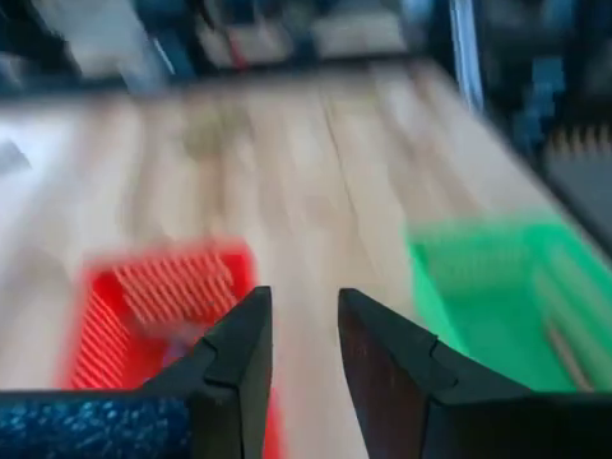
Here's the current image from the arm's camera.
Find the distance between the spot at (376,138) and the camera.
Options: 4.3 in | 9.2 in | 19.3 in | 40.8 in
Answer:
19.3 in
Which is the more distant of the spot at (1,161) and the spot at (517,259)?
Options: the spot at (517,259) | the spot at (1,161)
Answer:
the spot at (1,161)
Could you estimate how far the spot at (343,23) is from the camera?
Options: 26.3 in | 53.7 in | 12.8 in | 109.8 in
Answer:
26.3 in
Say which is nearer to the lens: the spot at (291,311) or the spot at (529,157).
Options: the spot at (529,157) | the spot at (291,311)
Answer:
the spot at (291,311)
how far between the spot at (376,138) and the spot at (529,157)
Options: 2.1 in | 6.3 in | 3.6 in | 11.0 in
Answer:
6.3 in
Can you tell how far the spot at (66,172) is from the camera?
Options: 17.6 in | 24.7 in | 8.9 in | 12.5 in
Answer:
17.6 in
